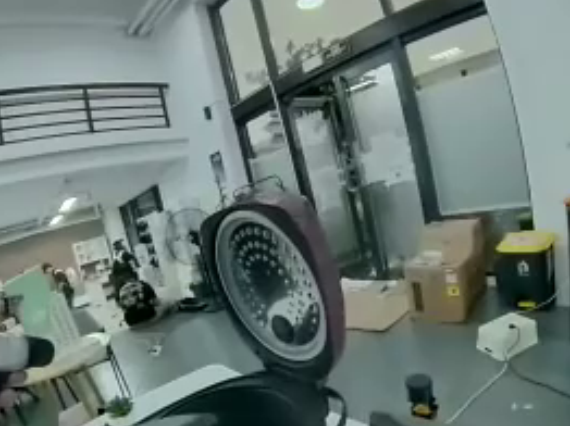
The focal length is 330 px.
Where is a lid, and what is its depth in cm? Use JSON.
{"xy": [266, 253], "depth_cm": 43.6}
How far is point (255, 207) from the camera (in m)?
0.39
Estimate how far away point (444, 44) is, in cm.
255.6
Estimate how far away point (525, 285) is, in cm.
214.1
